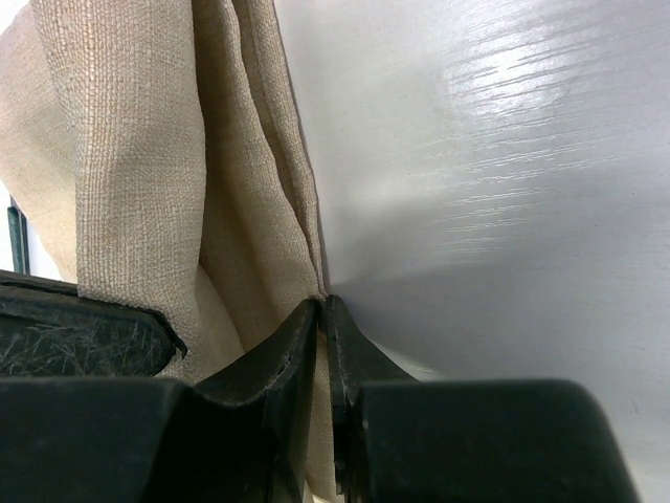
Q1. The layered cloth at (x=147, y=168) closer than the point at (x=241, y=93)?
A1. yes

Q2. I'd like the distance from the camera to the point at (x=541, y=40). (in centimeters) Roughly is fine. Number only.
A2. 8

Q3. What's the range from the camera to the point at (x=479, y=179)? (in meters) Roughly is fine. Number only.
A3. 0.10

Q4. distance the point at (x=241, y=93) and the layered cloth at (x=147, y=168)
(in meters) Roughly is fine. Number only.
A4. 0.04

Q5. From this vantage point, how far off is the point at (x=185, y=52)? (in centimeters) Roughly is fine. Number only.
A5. 10

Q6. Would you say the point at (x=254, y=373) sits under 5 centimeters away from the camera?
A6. no

